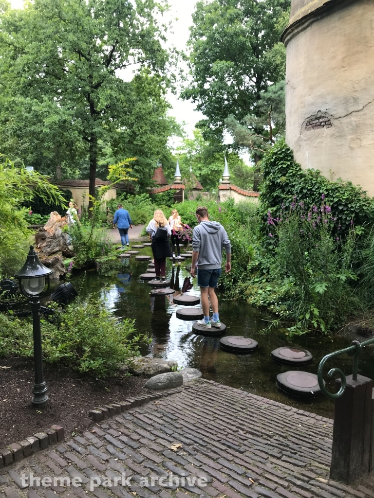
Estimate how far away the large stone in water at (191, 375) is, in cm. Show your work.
Edge pixels: (183, 379), (201, 372)
Real size ≈ 24.8 cm
Size in the image = sqrt((201 - 183)^2 + (379 - 372)^2) = 19 px
Focal length ≈ 360 px
Distance from the camera = focal length * real size / size in the image = 360 * 24.8 / 19 = 469.9 cm
